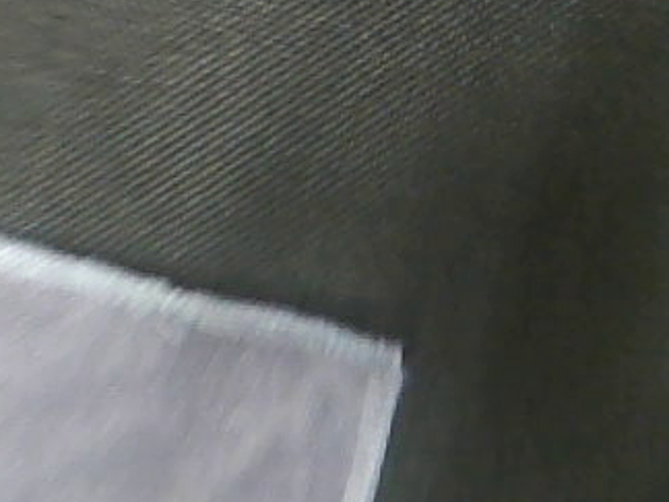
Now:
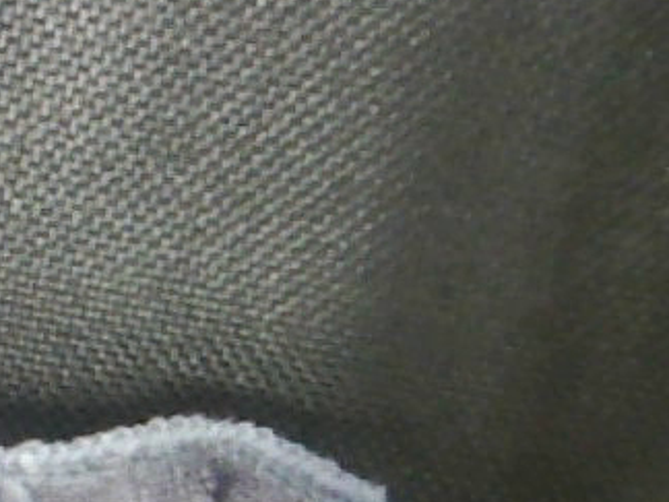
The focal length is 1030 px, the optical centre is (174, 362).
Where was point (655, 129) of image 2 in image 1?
[584, 172]
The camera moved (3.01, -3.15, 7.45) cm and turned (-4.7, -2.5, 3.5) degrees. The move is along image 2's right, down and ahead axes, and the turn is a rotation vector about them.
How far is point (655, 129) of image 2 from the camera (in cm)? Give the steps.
In image 1: (584, 172)
Lens distortion: small
With the camera's turn undone = (584, 172) rotated by (4.7, 2.5, -3.5) degrees = (630, 51)
Disparity in y = 51 - 129 = -78 px
Pixels from centre = 51 - 362 = -311 px
Depth = (focal length * move down - pixels from centre * move ahead) / disparity = (1030 * (-3.15) - (-311) * 7.45) / (-78) = (-3244.5 - (-2316.95)) / (-78) = -927.55 / (-78) = 11.9 cm
